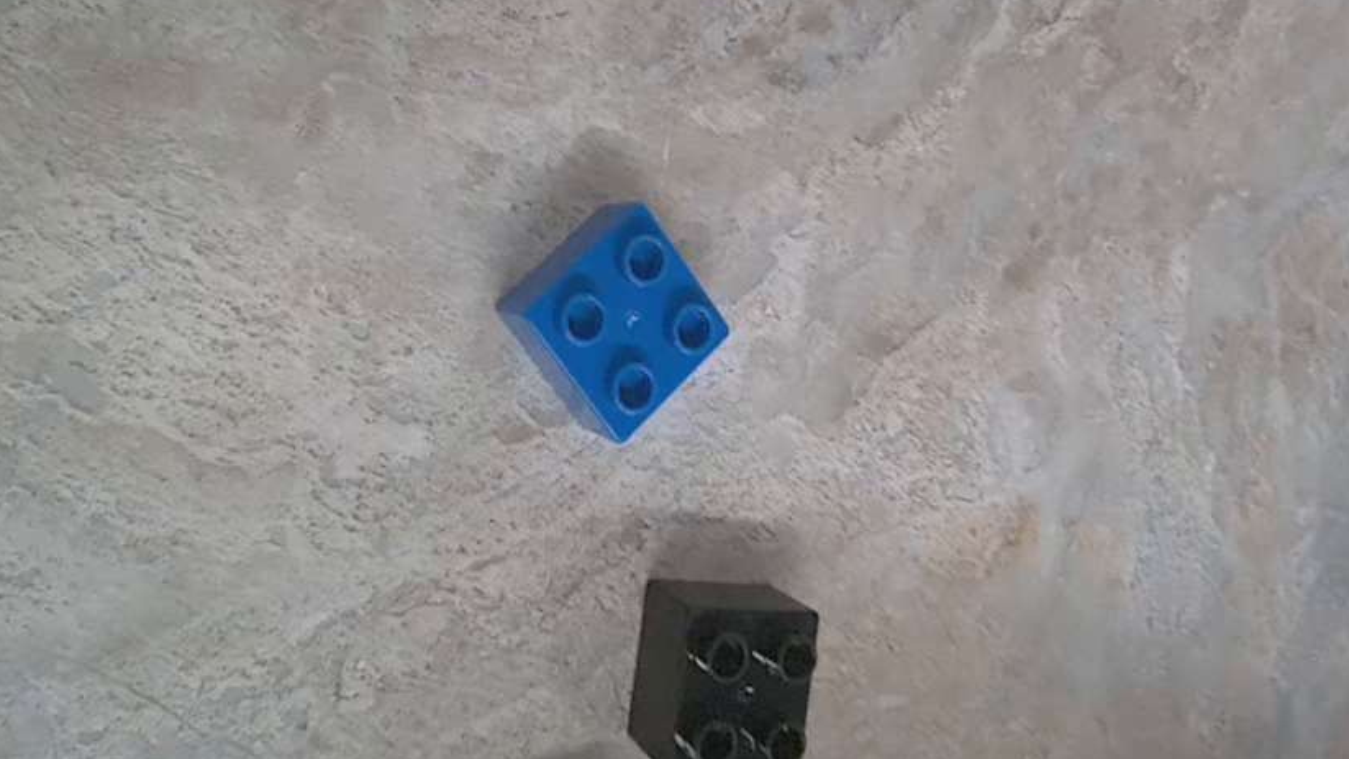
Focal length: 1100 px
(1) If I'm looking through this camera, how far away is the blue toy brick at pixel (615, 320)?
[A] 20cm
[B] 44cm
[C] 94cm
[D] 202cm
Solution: [A]
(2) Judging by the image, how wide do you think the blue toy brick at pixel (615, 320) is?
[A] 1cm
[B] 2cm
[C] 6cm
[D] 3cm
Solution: [D]
